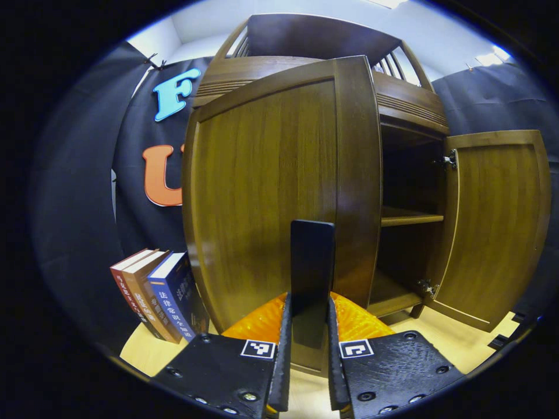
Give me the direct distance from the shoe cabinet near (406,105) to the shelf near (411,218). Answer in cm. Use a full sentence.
Measured point to point, the shoe cabinet near (406,105) and the shelf near (411,218) are 26.9 centimetres apart.
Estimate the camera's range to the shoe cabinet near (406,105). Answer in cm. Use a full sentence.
As far as I can tell, the shoe cabinet near (406,105) is 25.4 centimetres from the camera.
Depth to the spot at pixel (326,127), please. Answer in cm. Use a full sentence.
Measured from the camera, the spot at pixel (326,127) is 12.0 centimetres away.
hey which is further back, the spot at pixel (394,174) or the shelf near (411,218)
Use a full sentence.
From the camera's viewpoint, the farther of the spot at pixel (394,174) and the shelf near (411,218) is the spot at pixel (394,174).
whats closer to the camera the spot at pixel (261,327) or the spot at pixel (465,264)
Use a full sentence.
Out of the spot at pixel (261,327) and the spot at pixel (465,264), closest to the camera is the spot at pixel (261,327).
